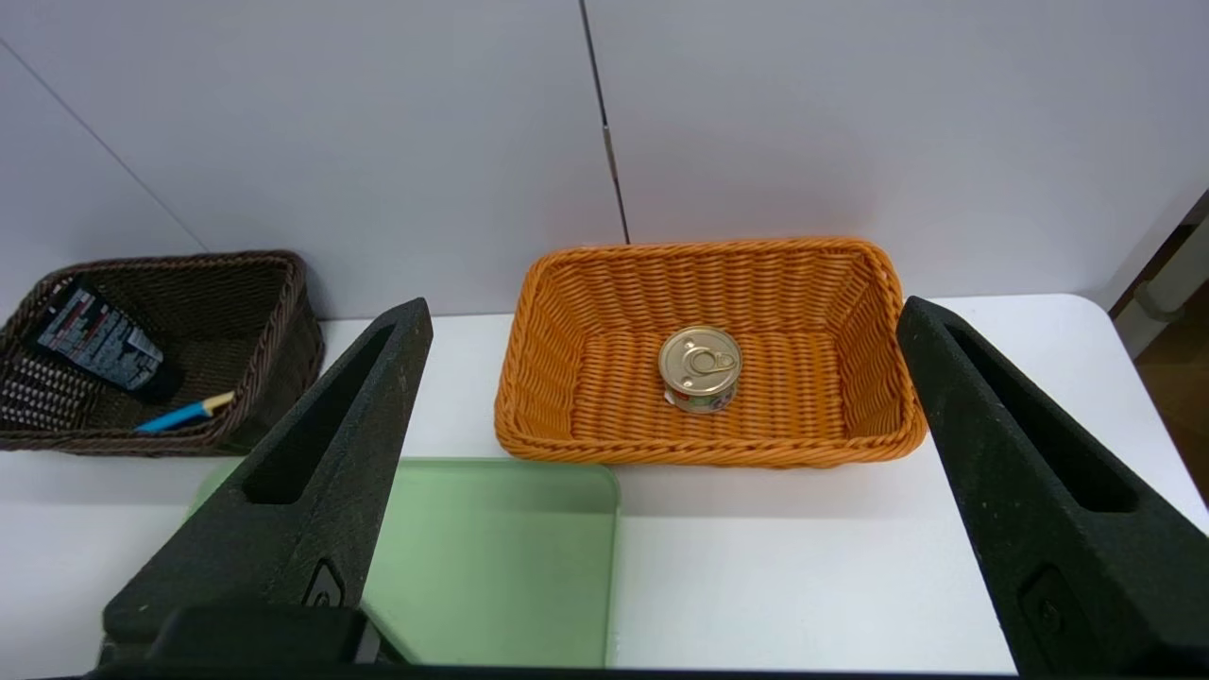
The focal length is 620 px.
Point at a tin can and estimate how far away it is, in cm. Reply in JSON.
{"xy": [699, 355], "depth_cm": 49.8}
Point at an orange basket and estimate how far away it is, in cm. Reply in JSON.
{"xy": [804, 296], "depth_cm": 52.0}
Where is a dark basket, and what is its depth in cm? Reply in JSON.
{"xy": [220, 305], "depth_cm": 61.5}
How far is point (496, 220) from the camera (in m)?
0.52
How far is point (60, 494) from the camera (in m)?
0.58
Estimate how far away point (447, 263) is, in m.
0.57
